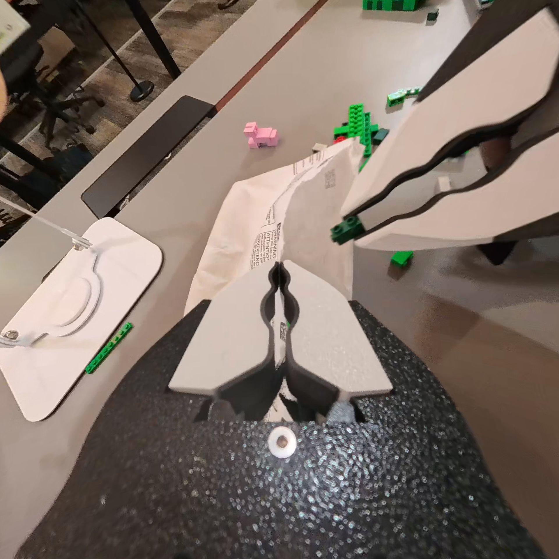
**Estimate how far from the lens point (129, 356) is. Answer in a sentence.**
The camera is separated from point (129, 356) by 9.7 in.

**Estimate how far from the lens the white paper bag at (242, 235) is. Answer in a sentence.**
The camera is separated from the white paper bag at (242, 235) by 9.1 in.

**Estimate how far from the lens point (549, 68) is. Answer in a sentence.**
The camera is separated from point (549, 68) by 3.2 in.

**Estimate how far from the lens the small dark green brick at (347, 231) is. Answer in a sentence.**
The camera is separated from the small dark green brick at (347, 231) by 4.9 in.

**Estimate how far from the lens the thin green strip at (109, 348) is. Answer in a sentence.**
The camera is separated from the thin green strip at (109, 348) by 10.0 in.

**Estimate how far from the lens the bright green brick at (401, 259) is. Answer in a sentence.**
The camera is separated from the bright green brick at (401, 259) by 7.6 in.

